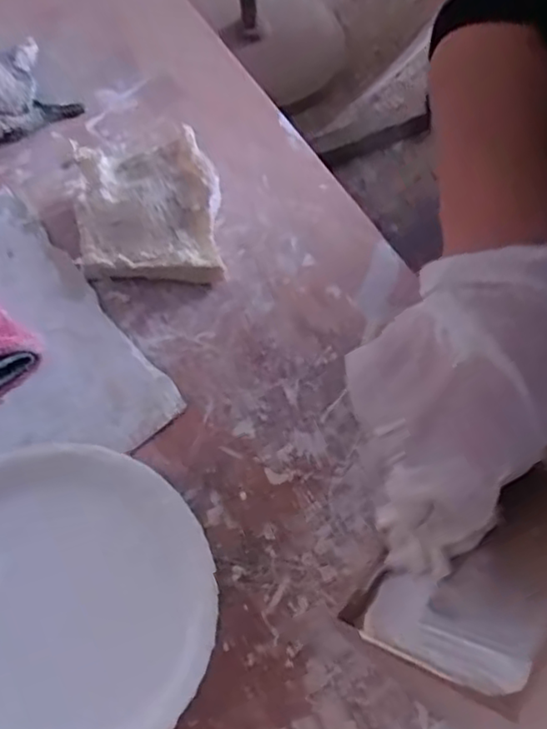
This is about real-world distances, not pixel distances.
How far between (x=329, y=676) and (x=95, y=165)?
0.38 metres

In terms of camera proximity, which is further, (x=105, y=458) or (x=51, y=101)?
(x=51, y=101)

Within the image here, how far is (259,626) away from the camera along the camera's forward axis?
0.38m

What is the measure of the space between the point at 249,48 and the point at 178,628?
4.704ft

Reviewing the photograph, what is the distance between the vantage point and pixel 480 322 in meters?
0.26

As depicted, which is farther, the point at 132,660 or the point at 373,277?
the point at 373,277

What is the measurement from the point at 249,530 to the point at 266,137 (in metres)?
0.32

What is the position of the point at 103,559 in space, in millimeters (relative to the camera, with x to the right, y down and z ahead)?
(-88, 103, 350)

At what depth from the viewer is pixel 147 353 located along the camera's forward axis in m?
0.47

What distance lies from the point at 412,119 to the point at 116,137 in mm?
1003

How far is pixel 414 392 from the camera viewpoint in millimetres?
269

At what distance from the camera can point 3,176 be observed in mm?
559

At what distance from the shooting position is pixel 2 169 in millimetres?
562

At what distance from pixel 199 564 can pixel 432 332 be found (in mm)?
176

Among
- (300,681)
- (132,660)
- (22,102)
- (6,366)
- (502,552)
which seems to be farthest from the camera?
(22,102)

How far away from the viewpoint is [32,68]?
0.59 metres

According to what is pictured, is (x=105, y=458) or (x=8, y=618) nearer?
(x=8, y=618)

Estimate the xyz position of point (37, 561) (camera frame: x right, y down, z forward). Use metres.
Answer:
(-0.121, 0.103, 0.348)

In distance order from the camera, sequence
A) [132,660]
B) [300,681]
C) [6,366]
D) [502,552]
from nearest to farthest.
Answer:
1. [502,552]
2. [132,660]
3. [300,681]
4. [6,366]

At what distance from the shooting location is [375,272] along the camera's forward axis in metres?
0.49

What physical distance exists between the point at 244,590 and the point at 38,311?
24.4 cm

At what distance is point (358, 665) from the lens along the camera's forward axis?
1.208 feet

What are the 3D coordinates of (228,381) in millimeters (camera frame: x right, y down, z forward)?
(-29, 13, 458)
